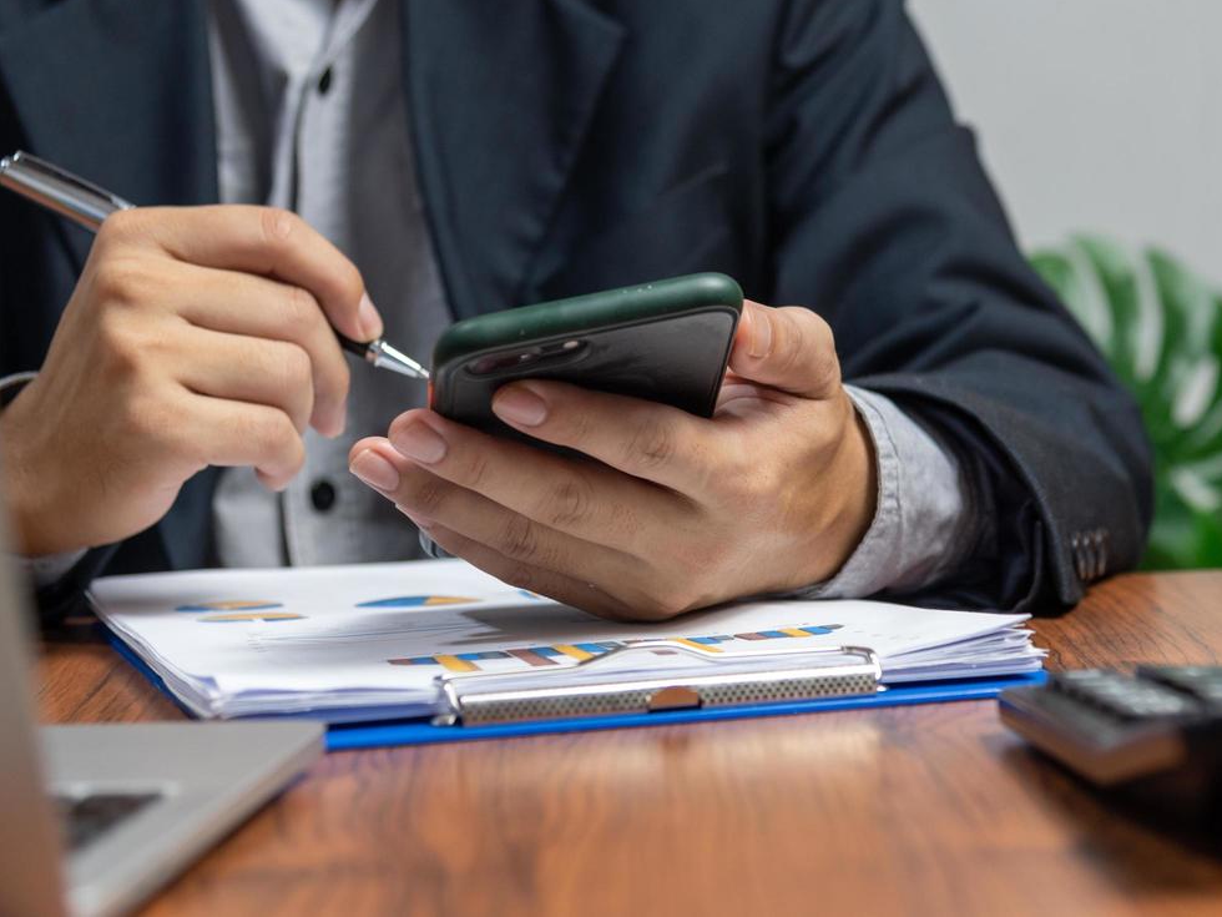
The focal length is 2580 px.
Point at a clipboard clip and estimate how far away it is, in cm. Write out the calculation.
Location: (660, 689)
Edge pixels: (440, 704), (879, 666)
Span in the image = √((879 − 440)² + (704 − 666)²) = 441 px
Real span ≈ 11.0 cm
Distance from the camera = focal length × real span ÷ span in the image = 2580 × 11.0 ÷ 441 = 64.4 cm
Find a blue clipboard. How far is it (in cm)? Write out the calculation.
Location: (614, 721)
Edge pixels: (152, 685), (1045, 678)
Span in the image = √((1045 − 152)² + (685 − 678)²) = 893 px
Real span ≈ 22.0 cm
Distance from the camera = focal length × real span ÷ span in the image = 2580 × 22.0 ÷ 893 = 63.6 cm
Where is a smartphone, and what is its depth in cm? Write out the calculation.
Location: (595, 347)
Edge pixels: (434, 372), (735, 325)
Span in the image = √((735 − 434)² + (372 − 325)²) = 305 px
Real span ≈ 7.7 cm
Distance from the camera = focal length × real span ÷ span in the image = 2580 × 7.7 ÷ 305 = 65.1 cm
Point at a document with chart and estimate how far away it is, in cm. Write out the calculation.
Location: (478, 634)
Edge pixels: (97, 611), (1043, 655)
Span in the image = √((1043 − 97)² + (655 − 611)²) = 947 px
Real span ≈ 26.2 cm
Distance from the camera = focal length × real span ÷ span in the image = 2580 × 26.2 ÷ 947 = 71.4 cm
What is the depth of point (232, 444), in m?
0.79
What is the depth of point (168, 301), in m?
0.78
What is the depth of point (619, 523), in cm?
71.4
